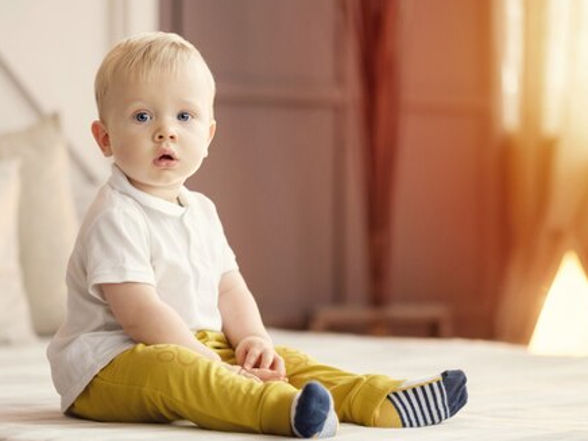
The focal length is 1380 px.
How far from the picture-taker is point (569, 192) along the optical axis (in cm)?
424

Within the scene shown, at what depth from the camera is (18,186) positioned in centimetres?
291

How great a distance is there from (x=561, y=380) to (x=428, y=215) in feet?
7.51

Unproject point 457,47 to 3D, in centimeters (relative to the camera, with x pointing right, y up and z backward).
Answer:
(54, 57, -455)

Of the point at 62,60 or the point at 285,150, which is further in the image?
the point at 285,150

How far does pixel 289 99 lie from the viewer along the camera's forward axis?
4.06 meters

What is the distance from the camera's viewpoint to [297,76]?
410 cm

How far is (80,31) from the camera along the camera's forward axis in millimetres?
3351

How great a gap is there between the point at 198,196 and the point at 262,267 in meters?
2.16

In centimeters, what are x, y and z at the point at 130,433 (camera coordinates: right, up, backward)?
(-18, -24, -156)

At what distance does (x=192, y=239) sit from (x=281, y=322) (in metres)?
2.28

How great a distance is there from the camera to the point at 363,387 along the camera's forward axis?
5.51 feet

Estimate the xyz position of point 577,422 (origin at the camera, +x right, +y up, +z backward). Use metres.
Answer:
(0.36, -0.26, -1.75)

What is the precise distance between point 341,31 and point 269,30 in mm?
292

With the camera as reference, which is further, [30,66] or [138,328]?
[30,66]

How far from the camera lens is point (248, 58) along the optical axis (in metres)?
3.97

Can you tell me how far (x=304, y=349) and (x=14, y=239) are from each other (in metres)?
0.66

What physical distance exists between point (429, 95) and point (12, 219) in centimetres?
195

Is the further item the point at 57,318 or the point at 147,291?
the point at 57,318

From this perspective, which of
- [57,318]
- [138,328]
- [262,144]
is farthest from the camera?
[262,144]

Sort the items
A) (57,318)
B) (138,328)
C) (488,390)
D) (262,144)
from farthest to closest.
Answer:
(262,144), (57,318), (488,390), (138,328)

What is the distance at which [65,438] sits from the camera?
4.95 feet

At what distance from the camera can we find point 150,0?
3.46 meters
